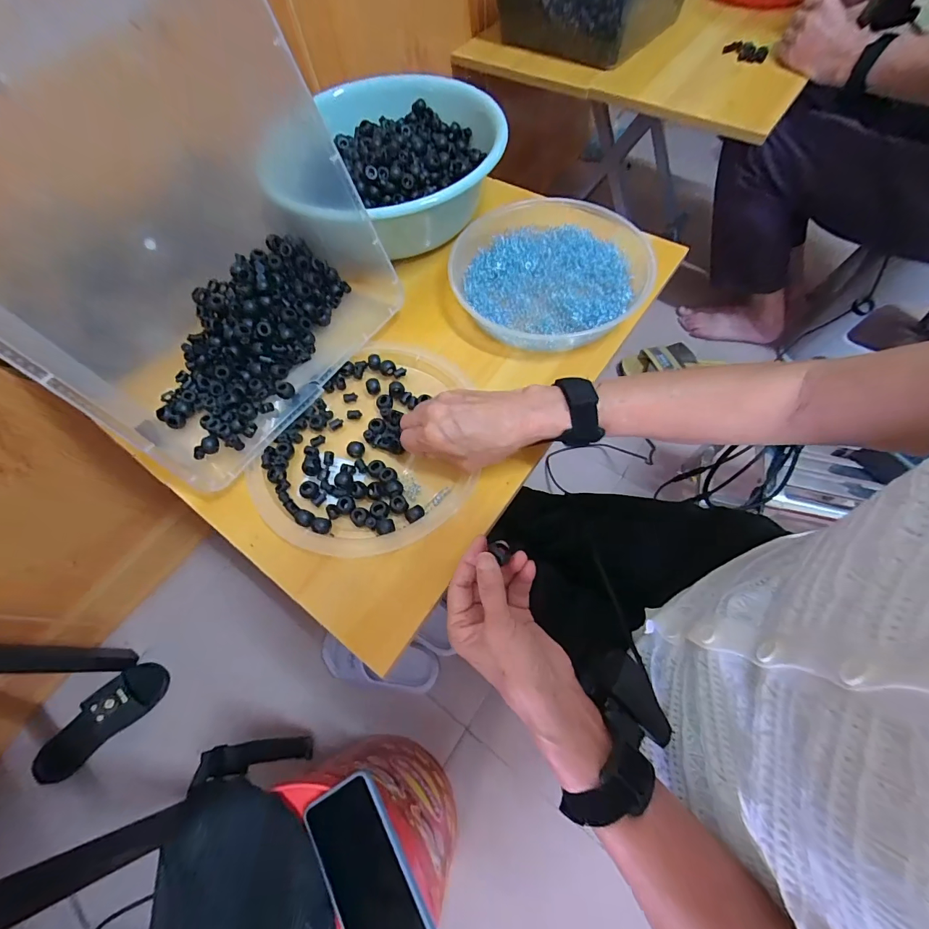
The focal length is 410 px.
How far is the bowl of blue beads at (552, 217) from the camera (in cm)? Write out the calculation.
Edge pixels: (447, 271), (657, 271)
Physical span across the view: about 25.0 cm
Span in the image = 657 - 447 = 210 px
Depth = focal length * physical span / span in the image = 410 * 25.0 / 210 = 48.8 cm
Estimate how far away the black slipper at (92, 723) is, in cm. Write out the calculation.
Edge pixels: (32, 775), (163, 667)
Physical span across the view: about 32.3 cm
Span in the image = sqrt((163 - 32)^2 + (775 - 667)^2) = 170 px
Depth = focal length * physical span / span in the image = 410 * 32.3 / 170 = 77.9 cm
